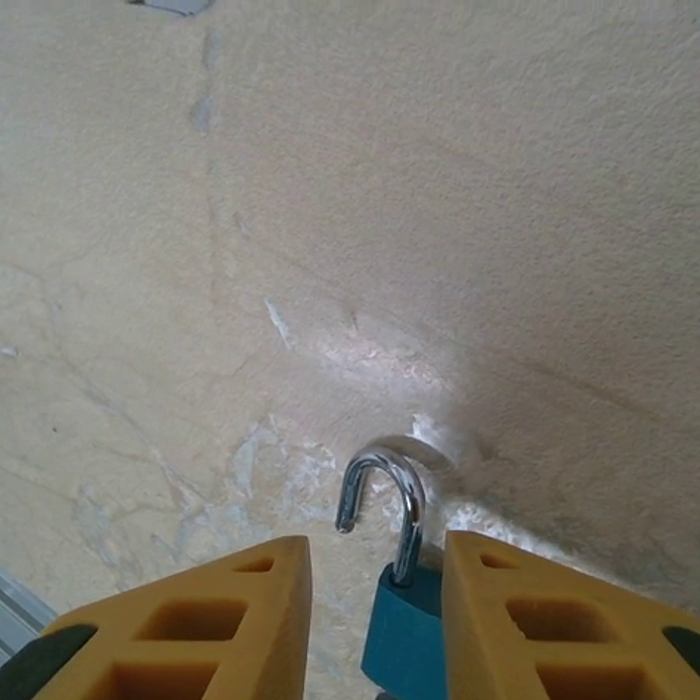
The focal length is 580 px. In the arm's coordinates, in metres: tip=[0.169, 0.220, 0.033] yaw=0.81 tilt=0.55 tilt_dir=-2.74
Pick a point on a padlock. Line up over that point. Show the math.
Padlock: at (405, 632)
Where the gripper would land: (439, 514)
Error right in the picture ≈ -0.005 m
Error up in the picture ≈ -0.025 m
Picture right, in the arm's axes = (cos(yaw), sin(yaw)) = (cos(0.81), sin(0.81)) = (0.689, 0.724)
Picture up, in the arm's axes = (-sin(yaw), cos(yaw)) = (-0.724, 0.689)
Move = error right * picture right + error up * picture up = -0.005 * (0.689, 0.724) + (-0.025) * (-0.724, 0.689) = (0.015, -0.021) m
New position = tip + move = (0.169, 0.220) + (0.015, -0.021) = (0.184, 0.199) m
Length of the move = sqrt(0.015^2 + (-0.021)^2) = 0.026 m
Lined up already (within 0.02 m)? 0.026 >= 0.02, so no
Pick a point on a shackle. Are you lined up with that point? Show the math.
Shackle: at (390, 495)
Where the gripper would land: (439, 514)
Error right in the picture ≈ -0.011 m
Error up in the picture ≈ 0.000 m
Picture right, in the arm's axes = (cos(yaw), sin(yaw)) = (cos(0.81), sin(0.81)) = (0.689, 0.724)
Picture up, in the arm's axes = (-sin(yaw), cos(yaw)) = (-0.724, 0.689)
Move = error right * picture right + error up * picture up = -0.011 * (0.689, 0.724) + 0.000 * (-0.724, 0.689) = (-0.008, -0.008) m
New position = tip + move = (0.169, 0.220) + (-0.008, -0.008) = (0.161, 0.212) m
Length of the move = sqrt((-0.008)^2 + (-0.008)^2) = 0.011 m
Lined up (within 0.02 m)? 0.011 < 0.02, so yes
